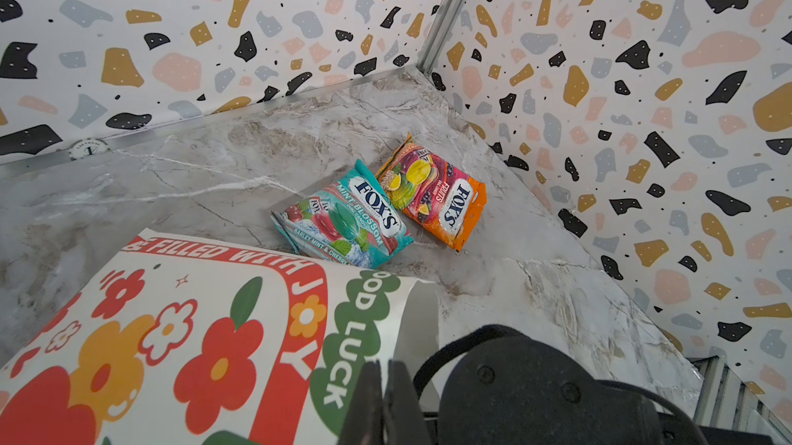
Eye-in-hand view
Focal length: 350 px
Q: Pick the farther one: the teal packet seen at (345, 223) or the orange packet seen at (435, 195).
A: The orange packet.
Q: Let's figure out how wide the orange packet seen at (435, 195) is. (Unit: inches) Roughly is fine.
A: 6 inches.
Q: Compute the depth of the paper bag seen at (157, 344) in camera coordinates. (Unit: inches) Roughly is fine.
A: 7 inches.
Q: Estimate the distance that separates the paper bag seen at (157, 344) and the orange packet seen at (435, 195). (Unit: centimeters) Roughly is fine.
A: 39 centimeters.
